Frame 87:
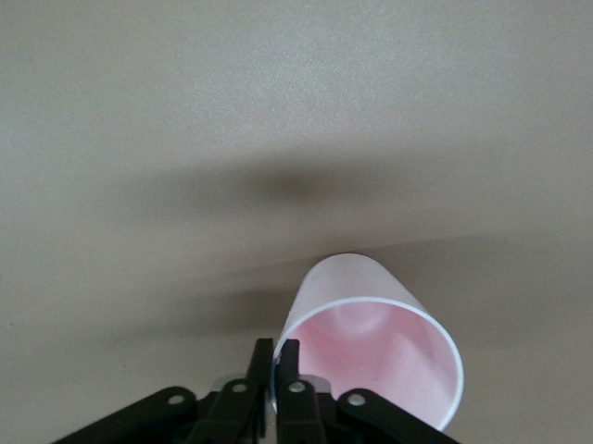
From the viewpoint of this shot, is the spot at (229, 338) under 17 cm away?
no

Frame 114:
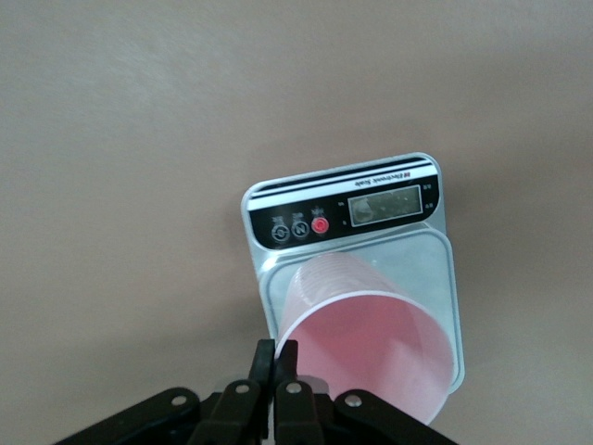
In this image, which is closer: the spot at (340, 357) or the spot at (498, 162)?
the spot at (340, 357)

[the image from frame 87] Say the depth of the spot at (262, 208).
roughly 20.7 cm

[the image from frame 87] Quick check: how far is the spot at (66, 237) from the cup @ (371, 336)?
roughly 19.3 cm

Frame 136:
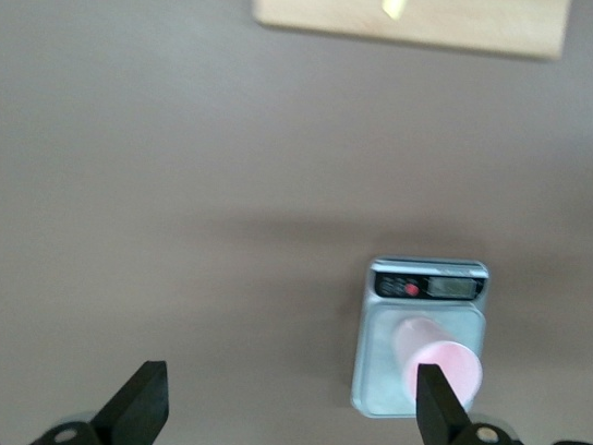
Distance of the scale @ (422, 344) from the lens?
roughly 43.1 cm

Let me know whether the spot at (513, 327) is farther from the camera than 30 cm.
yes

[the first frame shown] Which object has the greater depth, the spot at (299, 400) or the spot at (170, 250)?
the spot at (170, 250)

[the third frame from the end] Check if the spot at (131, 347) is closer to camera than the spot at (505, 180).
no

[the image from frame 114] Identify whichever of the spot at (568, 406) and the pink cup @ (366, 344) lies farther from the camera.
the spot at (568, 406)

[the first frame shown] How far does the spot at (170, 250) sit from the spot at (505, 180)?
roughly 19.8 cm

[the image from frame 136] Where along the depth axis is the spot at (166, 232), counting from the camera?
roughly 47.7 cm

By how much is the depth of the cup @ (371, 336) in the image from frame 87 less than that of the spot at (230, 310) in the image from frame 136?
28.5 cm

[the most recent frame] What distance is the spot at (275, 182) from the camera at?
roughly 47.2 cm

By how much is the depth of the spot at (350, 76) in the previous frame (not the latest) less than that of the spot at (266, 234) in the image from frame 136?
23.0 cm

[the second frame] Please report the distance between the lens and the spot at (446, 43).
roughly 25.7 cm

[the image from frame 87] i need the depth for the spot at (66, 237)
roughly 21.3 cm

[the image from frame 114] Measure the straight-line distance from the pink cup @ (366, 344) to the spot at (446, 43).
roughly 21.8 cm

